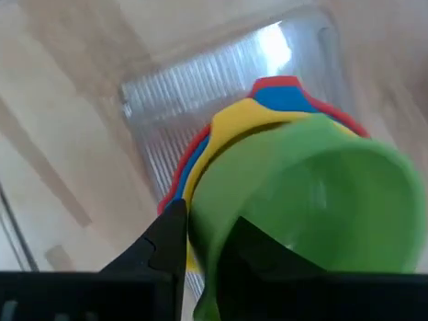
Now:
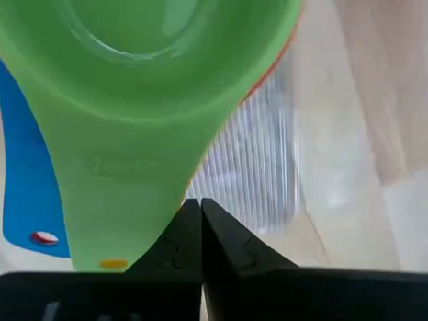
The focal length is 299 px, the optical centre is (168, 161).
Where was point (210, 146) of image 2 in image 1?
hidden
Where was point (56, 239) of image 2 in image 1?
out of view
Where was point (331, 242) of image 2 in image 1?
out of view
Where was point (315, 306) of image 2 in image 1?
on the gripper
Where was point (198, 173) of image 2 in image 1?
hidden
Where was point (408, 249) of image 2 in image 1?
out of view
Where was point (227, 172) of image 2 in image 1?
hidden
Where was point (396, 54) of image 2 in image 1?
out of view
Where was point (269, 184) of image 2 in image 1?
hidden
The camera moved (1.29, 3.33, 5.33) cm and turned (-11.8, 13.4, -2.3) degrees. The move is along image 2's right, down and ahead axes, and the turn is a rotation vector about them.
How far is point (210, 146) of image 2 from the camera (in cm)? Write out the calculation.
In image 1: hidden, so can't triangulate
Depth by eye ≈ 15.4 cm
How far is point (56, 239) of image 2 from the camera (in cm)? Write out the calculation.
In image 1: out of view, so can't triangulate
Depth by eye ≈ 16.1 cm
